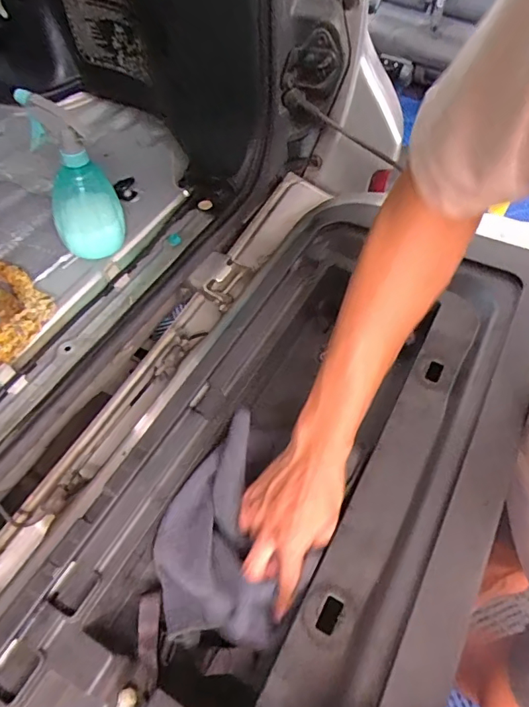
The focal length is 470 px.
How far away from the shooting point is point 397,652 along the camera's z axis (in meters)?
0.362

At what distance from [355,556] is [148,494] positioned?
0.658 ft

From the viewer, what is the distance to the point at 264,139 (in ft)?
2.366

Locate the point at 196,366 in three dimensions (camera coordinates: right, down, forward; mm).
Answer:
(-75, 15, 526)

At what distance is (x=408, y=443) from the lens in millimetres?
481

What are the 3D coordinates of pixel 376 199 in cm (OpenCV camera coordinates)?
(16.6, -22.8, 70.8)

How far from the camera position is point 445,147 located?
32.3 cm

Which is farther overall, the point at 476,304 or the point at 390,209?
the point at 476,304

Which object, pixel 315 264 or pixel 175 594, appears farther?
pixel 315 264

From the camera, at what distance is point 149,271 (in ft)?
2.047

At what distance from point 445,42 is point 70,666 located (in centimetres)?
286.2

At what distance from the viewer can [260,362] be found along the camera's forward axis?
550 mm

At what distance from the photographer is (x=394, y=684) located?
34.7cm

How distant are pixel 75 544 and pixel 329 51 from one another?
2.174ft

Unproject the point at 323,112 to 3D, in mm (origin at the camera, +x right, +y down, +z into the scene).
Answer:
(90, -369, 730)

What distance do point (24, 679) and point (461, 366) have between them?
1.669 ft

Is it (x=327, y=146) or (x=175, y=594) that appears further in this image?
(x=327, y=146)

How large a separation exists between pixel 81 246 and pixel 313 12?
0.436 meters

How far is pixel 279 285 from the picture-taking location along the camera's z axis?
0.610m

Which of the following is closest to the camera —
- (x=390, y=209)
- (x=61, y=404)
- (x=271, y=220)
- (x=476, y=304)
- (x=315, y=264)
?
(x=390, y=209)

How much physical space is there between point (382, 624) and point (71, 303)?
1.624 feet

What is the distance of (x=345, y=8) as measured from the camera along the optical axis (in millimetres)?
598

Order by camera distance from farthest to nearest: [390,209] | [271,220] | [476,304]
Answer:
[271,220] → [476,304] → [390,209]
